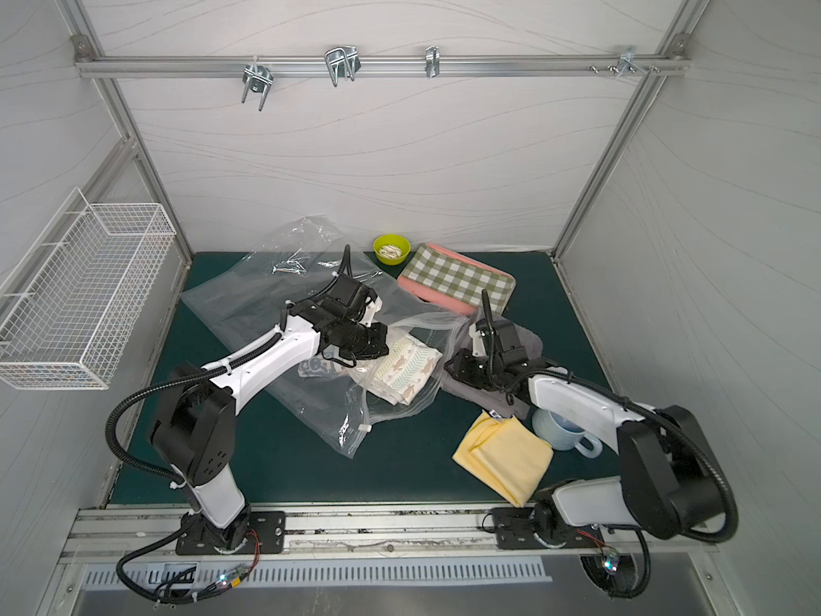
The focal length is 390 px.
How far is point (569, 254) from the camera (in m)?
1.25
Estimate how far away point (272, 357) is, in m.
0.54
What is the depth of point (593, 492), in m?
0.57
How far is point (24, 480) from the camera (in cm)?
65.8
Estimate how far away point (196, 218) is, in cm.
115.6
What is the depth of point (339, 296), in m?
0.69
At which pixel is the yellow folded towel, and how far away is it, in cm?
(507, 454), 84.0 cm
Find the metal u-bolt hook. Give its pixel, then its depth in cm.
(341, 62), 78.6 cm
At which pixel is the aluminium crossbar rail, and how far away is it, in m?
(88, 66), 0.784 m
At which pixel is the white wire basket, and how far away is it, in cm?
(67, 317), 69.7 cm
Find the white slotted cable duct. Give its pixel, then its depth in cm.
(259, 571), 71.7 cm
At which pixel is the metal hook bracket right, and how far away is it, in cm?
(625, 59), 78.0 cm
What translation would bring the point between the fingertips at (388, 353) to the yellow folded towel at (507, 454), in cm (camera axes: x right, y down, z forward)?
25.7, 21.7, -0.9
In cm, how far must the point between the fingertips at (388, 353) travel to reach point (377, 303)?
11.4
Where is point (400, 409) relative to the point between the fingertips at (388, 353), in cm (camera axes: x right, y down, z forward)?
3.4, 13.9, 5.5
